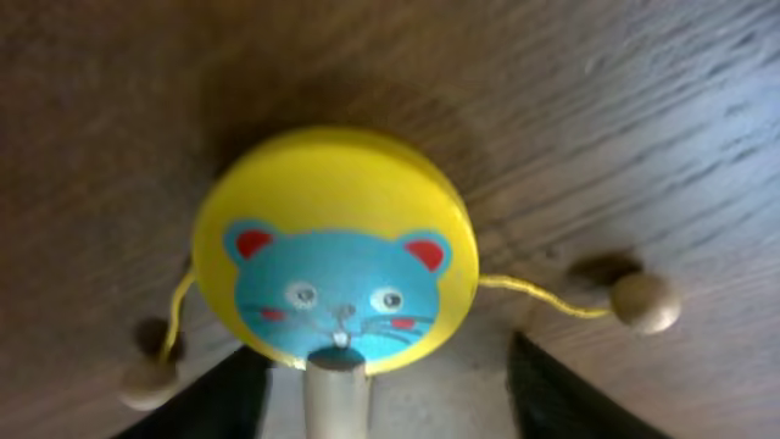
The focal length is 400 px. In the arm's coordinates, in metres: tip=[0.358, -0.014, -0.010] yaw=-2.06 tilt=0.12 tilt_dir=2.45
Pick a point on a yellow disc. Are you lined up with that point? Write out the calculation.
Yellow disc: at (334, 245)
Where the gripper would land: (387, 360)
Offset right in the image ≈ -0.009 m
Offset up in the image ≈ 0.042 m
Image right, in the arm's axes = (cos(yaw), sin(yaw)) = (cos(-2.06), sin(-2.06)) = (-0.470, -0.883)
Image up, in the arm's axes = (-sin(yaw), cos(yaw)) = (0.883, -0.470)
Move = offset right × image right + offset up × image up = -0.009 × (-0.470, -0.883) + 0.042 × (0.883, -0.470) = (0.041, -0.012) m
Goal = tip + move = (0.358, -0.014) + (0.041, -0.012) = (0.399, -0.026) m
Length of the move = √(0.041² + (-0.012)²) = 0.043 m
Lined up (within 0.02 m)? 0.043 ≥ 0.02, so no
